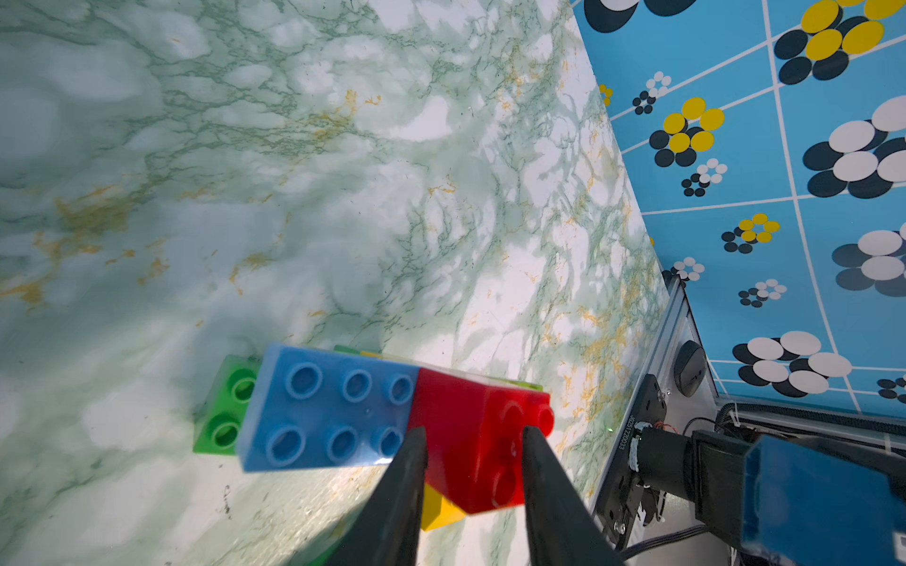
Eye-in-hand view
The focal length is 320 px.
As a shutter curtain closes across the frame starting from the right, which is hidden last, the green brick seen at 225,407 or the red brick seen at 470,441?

the green brick

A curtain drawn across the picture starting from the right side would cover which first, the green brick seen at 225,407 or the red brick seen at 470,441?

the red brick

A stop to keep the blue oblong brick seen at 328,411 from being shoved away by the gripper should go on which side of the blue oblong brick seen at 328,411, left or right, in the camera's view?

left

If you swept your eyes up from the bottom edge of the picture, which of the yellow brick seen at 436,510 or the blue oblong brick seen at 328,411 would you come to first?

the yellow brick

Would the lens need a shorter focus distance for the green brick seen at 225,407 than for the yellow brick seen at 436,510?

yes

